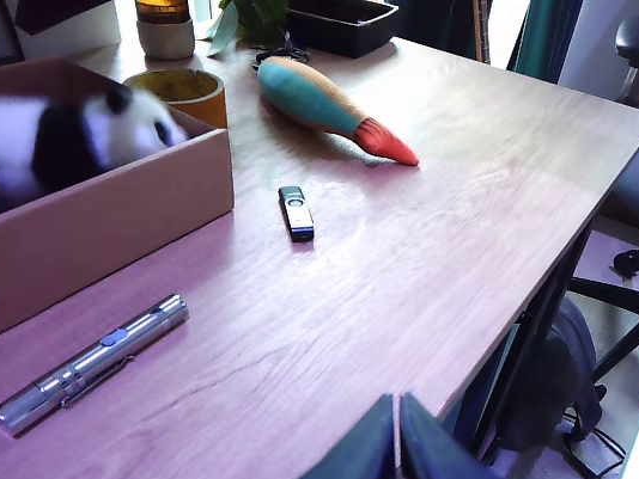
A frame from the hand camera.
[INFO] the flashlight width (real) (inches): 0.7
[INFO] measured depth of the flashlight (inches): 11.3
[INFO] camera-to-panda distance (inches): 14.4
